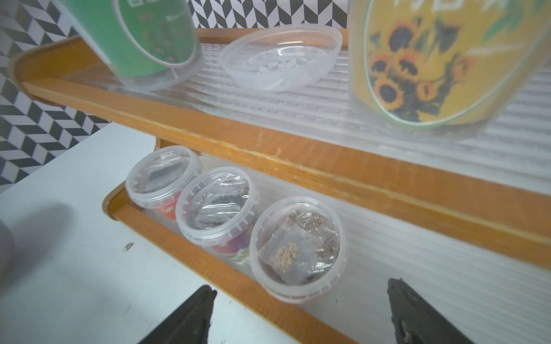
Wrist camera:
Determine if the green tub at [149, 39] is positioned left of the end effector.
Yes
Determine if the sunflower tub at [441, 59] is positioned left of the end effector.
No
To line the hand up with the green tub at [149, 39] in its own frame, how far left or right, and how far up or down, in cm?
8.6 cm left; 10.7 cm up
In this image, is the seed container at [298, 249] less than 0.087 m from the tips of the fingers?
Yes
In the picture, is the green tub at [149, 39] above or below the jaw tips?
Above
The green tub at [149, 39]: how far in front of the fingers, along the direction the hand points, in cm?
Around 7.8 cm
